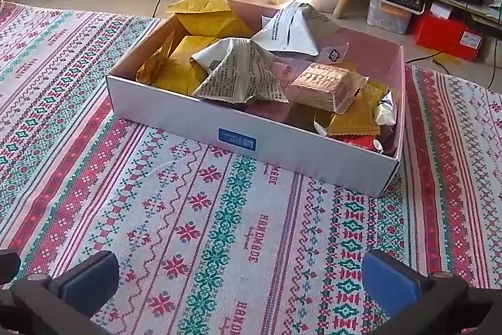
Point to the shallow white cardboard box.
(183, 116)
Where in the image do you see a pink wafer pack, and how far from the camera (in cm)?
(321, 83), 29 centimeters
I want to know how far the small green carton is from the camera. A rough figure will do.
not in frame
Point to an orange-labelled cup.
no orange-labelled cup in this image
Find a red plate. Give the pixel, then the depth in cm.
no red plate in this image
